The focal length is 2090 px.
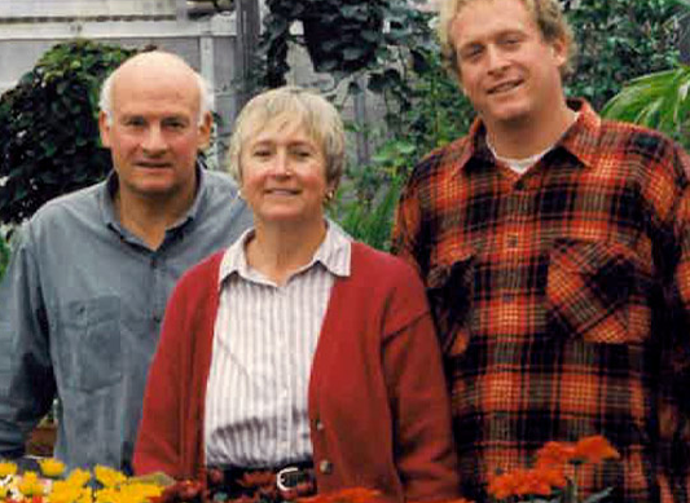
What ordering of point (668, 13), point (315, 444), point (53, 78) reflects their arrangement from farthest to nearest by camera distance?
point (668, 13)
point (53, 78)
point (315, 444)

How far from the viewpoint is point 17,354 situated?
11.6 ft

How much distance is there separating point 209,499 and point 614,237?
0.67 meters

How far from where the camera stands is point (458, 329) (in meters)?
2.98

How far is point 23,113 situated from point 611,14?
6.87 m

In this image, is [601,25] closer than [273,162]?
No

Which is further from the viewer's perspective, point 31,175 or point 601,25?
point 601,25

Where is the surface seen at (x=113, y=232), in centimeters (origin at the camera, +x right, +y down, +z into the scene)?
(-39, -3, 349)

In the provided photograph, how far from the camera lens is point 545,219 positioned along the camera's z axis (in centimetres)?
297

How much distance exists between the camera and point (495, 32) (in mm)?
2965

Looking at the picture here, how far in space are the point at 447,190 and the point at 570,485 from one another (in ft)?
2.19

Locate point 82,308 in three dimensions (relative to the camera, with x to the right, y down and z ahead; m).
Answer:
(-0.43, 0.09, 3.44)

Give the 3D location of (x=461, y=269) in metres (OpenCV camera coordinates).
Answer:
(0.17, 0.03, 2.98)

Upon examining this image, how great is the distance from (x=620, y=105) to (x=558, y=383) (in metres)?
7.05

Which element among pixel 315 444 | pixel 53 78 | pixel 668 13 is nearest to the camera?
pixel 315 444

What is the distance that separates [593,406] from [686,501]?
0.23 meters

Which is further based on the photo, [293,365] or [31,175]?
[31,175]

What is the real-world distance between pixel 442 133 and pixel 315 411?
791cm

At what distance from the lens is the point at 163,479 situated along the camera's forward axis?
2870mm

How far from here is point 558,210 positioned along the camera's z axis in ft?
9.76

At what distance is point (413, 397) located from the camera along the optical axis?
2.91 meters

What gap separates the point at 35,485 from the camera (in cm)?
291

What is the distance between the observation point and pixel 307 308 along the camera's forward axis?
2.99m
